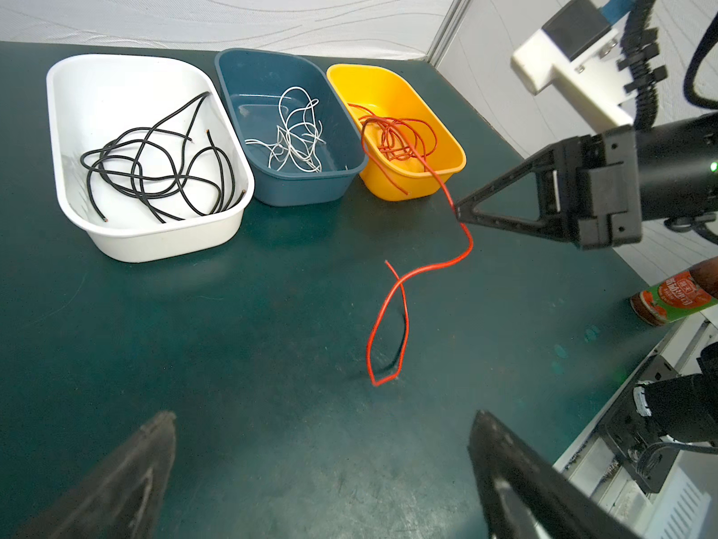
the ribbed black conduit hose at 643,79 lateral position vs fingertips = Right by 20.5 centimeters
jaw tips to the ribbed black conduit hose at 643,79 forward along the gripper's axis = 15.1 centimeters
fingers-to-ribbed black conduit hose at 643,79 vertical offset, tool frame = Up by 9.7 centimeters
